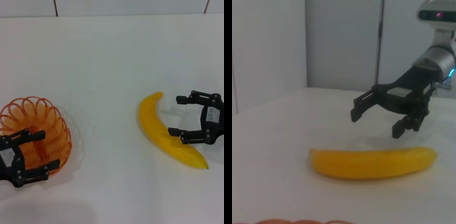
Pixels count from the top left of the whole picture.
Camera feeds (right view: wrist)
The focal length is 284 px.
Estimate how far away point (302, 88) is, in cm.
98.3
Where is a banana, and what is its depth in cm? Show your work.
Position in the image: (372, 162)
Edge pixels: (310, 165), (434, 162)
Apparent span = √((434 − 310)² + (165 − 162)²) = 124 px
Real span ≈ 17.9 cm
Depth = focal length × real span ÷ apparent span = 284 × 17.9 ÷ 124 = 41.0 cm
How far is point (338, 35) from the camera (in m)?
0.928
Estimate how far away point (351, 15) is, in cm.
89.0
